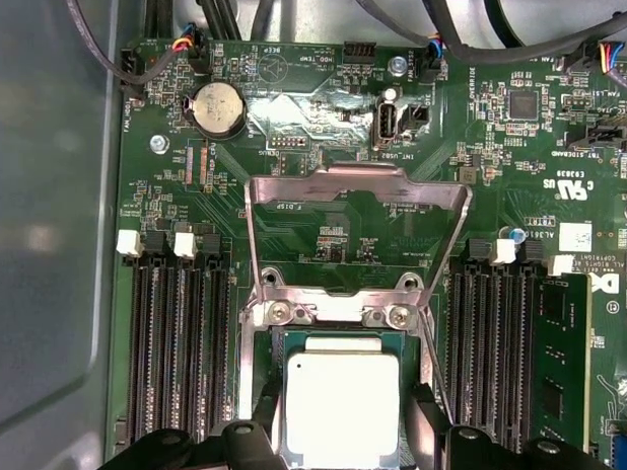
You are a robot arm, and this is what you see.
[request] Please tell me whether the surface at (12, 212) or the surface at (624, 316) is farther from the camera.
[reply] That's the surface at (624, 316).
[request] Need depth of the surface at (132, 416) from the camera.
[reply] About 15.3 cm from the camera.
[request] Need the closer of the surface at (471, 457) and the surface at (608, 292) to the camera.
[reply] The surface at (471, 457).
